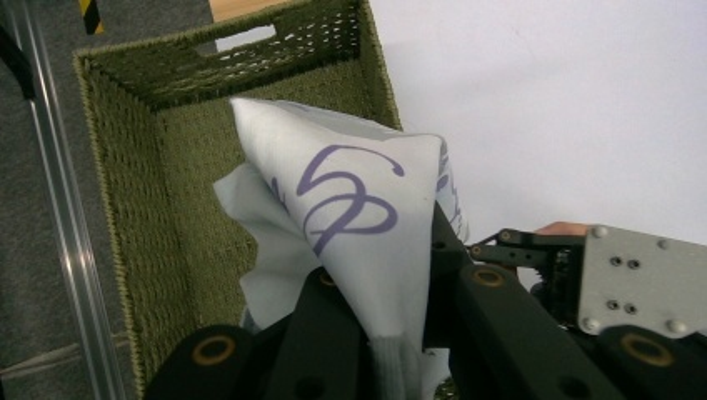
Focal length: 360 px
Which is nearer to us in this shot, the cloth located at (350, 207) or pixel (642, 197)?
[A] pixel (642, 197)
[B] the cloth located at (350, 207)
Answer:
[B]
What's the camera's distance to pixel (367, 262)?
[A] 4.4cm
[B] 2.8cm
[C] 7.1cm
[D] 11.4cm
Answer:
[C]
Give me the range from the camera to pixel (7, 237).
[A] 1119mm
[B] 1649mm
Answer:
[A]
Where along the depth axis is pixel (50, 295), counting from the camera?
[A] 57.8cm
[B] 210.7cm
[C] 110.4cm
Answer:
[C]
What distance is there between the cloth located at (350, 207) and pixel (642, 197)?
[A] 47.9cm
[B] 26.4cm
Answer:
[A]
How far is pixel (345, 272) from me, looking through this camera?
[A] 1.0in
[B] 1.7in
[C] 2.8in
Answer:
[C]
